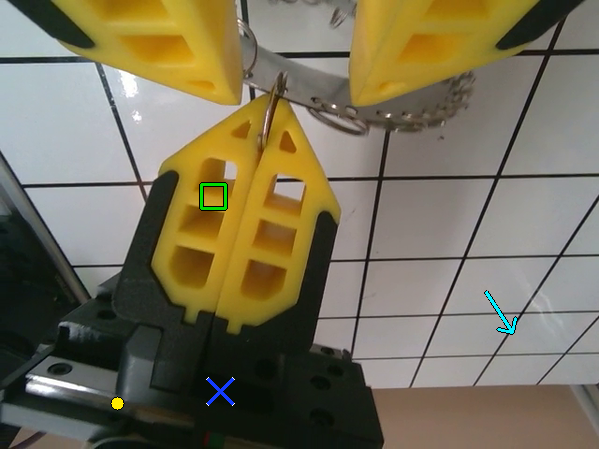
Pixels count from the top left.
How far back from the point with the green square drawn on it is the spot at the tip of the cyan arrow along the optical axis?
0.375 m
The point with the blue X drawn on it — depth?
0.096 m
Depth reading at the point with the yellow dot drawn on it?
0.098 m
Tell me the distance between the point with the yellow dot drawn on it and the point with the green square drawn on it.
0.061 m
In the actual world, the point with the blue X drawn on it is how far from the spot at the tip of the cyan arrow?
0.488 m
